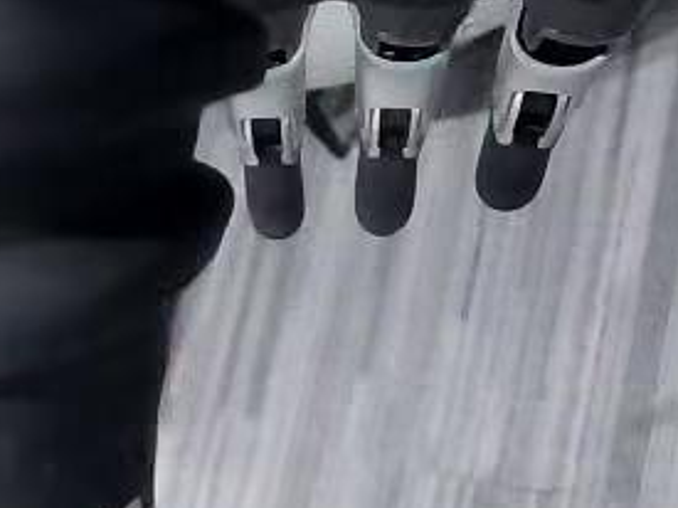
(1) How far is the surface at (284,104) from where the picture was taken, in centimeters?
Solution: About 15.6 cm from the camera.
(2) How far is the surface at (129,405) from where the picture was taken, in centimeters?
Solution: About 6.1 cm from the camera.
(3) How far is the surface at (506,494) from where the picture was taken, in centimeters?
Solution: About 71.3 cm from the camera.
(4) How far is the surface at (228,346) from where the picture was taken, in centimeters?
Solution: About 113.1 cm from the camera.
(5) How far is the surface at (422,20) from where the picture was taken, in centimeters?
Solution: About 14.7 cm from the camera.
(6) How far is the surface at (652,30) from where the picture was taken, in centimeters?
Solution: About 83.7 cm from the camera.
